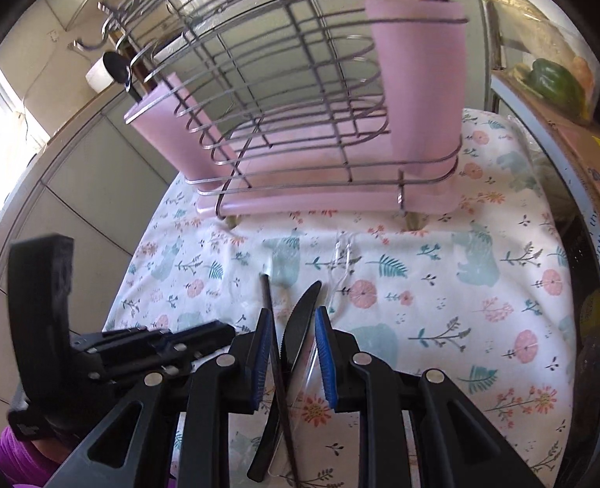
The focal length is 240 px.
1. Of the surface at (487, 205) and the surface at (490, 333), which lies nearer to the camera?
The surface at (490, 333) is nearer the lens.
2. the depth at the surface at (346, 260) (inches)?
7.4 inches or so.
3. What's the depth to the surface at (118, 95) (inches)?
The camera is 24.1 inches from the surface at (118, 95).
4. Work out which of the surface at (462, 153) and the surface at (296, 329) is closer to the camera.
Closer: the surface at (296, 329)
